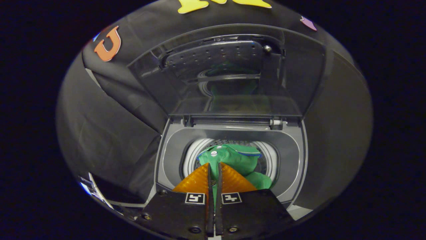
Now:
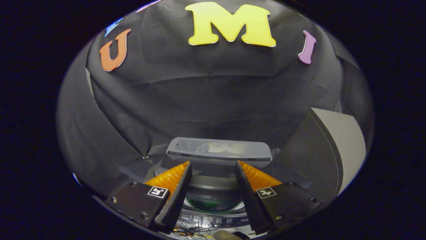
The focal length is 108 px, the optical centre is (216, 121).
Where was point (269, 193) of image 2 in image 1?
on the gripper
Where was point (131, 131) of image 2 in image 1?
[145, 110]
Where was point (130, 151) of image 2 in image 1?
[147, 130]
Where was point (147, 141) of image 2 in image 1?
[163, 116]
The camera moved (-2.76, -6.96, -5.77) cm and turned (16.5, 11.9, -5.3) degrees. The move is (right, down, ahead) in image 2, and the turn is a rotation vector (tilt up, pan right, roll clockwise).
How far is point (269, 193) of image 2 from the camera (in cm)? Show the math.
Same point in image 1: it moves with the camera, so can't triangulate
Depth ~ 6.1 cm
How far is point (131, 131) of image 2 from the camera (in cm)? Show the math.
Same point in image 1: (145, 110)
Lens distortion: too large to triangulate
Depth ~ 70.8 cm
